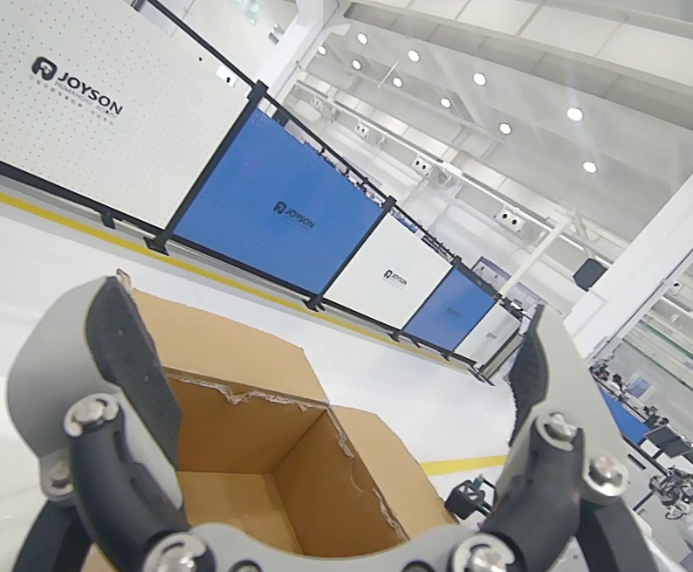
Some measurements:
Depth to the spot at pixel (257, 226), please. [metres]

2.87

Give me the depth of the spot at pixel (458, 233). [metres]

10.00

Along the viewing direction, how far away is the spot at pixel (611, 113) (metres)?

7.92

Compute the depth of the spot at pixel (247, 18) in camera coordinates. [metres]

11.01

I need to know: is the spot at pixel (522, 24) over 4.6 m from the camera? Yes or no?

Yes.

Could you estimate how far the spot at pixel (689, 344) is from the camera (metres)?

8.78

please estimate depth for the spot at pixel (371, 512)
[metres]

0.53

